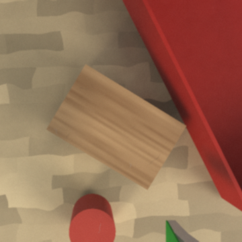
the block seen at (116,127) observed depth:
17.0 cm
range to the cylinder seen at (92,220):
16.5 cm
depth at the surface at (181,21):
19.4 cm
the surface at (134,176) z distance from camera:
17.2 cm
true distance the cylinder seen at (92,220) to the block seen at (116,127):
5.1 cm
est. distance the surface at (181,21) to the surface at (134,176):
9.8 cm
